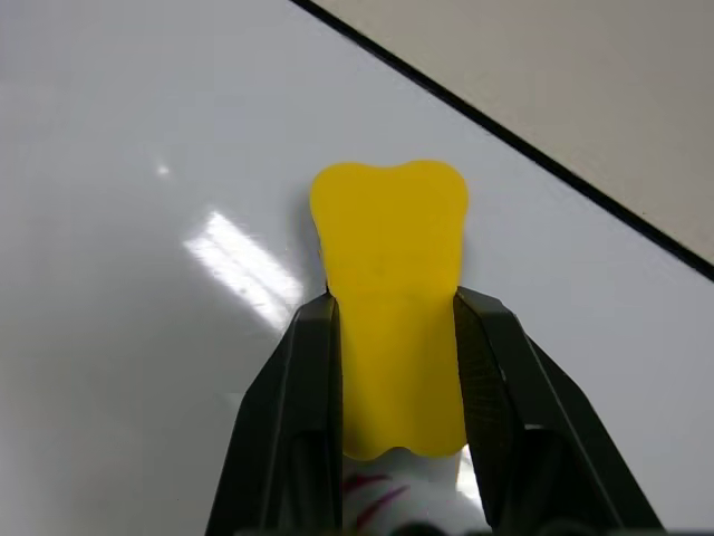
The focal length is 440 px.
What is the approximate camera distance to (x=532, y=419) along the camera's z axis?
2.47 inches

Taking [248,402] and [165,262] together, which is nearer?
[248,402]

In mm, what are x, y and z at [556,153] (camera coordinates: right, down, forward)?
(60, -33, 128)

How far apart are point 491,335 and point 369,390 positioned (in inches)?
1.18

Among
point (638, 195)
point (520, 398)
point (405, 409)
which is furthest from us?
point (638, 195)

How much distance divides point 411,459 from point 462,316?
3.5 centimetres

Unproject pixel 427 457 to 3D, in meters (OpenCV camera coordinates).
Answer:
(0.017, 0.042, 0.097)

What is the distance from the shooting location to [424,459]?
0.099 metres

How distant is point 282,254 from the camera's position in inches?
4.65

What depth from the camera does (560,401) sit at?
0.066 m

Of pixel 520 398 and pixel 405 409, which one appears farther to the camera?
pixel 405 409

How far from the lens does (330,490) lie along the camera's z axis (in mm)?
66

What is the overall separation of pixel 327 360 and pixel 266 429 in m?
0.015

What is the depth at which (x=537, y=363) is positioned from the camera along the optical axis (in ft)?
0.229

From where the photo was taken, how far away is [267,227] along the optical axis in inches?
4.69

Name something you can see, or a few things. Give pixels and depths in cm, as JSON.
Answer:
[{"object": "drawings", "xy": [374, 491], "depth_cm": 10.0}, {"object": "eraser", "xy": [388, 302], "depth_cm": 9.5}]

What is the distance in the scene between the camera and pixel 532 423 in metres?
0.062

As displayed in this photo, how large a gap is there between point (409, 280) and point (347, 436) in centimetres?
3.5
